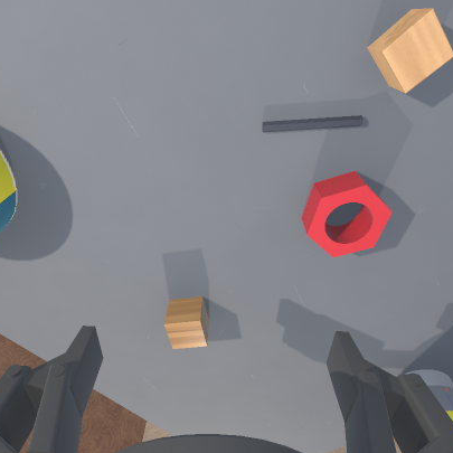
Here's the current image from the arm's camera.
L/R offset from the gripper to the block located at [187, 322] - 1.9 cm left
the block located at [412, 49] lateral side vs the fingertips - Right
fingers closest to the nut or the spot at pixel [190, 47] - The nut
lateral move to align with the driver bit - 4.7 cm right
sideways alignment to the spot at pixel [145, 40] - 3.3 cm left
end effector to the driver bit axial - 8.3 cm
